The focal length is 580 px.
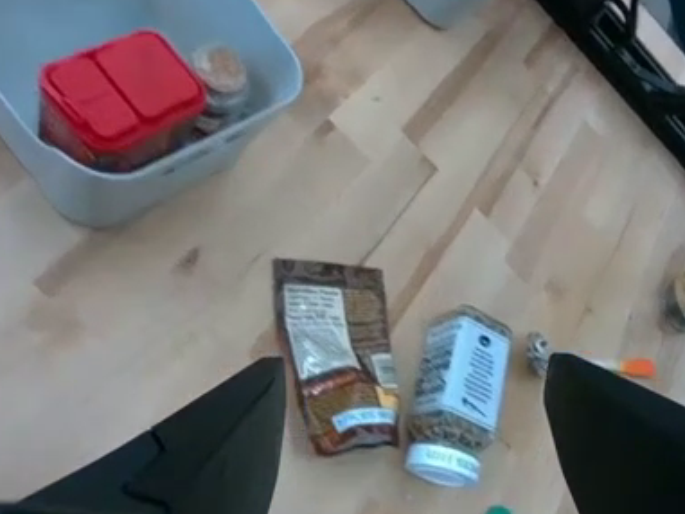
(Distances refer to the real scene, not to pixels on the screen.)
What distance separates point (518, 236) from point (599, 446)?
1.353 feet

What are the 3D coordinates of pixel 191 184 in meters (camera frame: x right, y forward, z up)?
(-0.091, 0.358, 0.044)

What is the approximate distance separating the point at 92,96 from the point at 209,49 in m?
0.086

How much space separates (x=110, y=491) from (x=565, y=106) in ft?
1.952

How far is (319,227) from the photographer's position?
0.394 m

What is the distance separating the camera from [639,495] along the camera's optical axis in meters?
0.074

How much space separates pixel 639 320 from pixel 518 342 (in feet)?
0.507

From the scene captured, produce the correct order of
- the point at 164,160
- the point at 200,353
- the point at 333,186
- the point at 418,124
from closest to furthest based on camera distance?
the point at 164,160, the point at 200,353, the point at 333,186, the point at 418,124

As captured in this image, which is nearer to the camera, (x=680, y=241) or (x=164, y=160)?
(x=164, y=160)

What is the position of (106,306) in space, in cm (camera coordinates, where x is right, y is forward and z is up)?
(-12.6, 31.6, -2.7)

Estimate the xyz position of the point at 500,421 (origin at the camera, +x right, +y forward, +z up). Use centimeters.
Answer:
(11.3, 40.7, -11.7)

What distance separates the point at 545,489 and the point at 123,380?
11.67 inches

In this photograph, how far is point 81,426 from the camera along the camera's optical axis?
0.952 feet

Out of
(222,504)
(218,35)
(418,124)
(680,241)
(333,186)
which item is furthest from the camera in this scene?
(680,241)

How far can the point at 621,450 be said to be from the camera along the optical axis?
0.079 metres

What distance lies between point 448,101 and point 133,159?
299 mm

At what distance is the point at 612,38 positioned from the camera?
24.69 inches

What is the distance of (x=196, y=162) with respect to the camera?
316 mm

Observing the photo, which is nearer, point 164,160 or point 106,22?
point 164,160

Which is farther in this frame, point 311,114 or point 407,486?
point 311,114

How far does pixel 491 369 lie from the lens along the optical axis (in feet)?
1.197

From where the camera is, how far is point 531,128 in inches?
21.10

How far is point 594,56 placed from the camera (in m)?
0.619
